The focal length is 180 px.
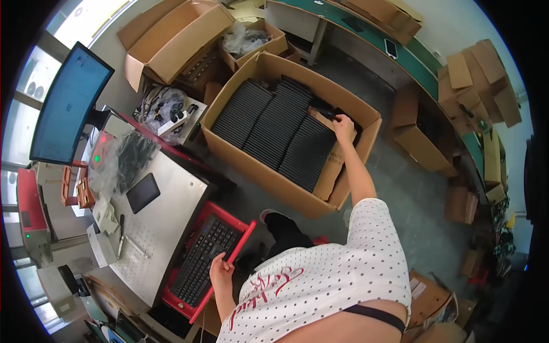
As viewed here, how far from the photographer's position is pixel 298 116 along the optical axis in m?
0.701

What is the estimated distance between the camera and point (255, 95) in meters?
0.709

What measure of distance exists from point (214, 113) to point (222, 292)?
653 mm

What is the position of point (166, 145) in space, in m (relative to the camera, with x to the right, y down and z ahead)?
(-0.563, -0.180, 0.822)

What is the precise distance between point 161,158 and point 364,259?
2.029 ft

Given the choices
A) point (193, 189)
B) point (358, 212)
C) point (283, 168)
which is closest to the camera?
point (358, 212)

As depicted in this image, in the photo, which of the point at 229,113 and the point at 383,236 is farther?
the point at 229,113

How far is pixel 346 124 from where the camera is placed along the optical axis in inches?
19.19

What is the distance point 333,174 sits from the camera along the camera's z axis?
2.438 feet

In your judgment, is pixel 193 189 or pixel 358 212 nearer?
pixel 358 212

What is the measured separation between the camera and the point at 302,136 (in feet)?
2.350

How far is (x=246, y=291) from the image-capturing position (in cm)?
39.7

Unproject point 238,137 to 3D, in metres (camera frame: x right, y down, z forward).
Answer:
(-0.132, -0.169, 0.701)

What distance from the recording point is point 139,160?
47.4 cm

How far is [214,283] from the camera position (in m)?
0.381

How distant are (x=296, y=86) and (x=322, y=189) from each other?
18.77 inches

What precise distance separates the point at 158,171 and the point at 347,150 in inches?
23.66

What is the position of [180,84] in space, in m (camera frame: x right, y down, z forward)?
(-0.612, -0.646, 0.953)

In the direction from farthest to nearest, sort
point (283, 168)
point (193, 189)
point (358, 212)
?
point (283, 168), point (193, 189), point (358, 212)

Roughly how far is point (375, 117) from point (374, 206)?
20.32 inches

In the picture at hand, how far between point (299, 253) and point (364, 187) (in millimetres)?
212

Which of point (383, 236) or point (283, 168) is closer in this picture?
point (383, 236)

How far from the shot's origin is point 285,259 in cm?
38.6
